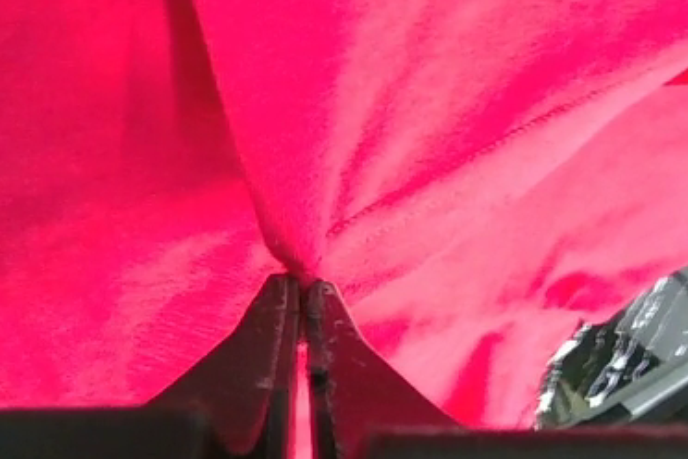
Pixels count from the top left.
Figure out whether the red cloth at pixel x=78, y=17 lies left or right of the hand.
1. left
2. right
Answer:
1
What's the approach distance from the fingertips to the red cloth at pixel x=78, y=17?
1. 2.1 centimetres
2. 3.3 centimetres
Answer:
1
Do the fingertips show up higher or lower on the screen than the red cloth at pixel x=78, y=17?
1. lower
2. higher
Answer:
1
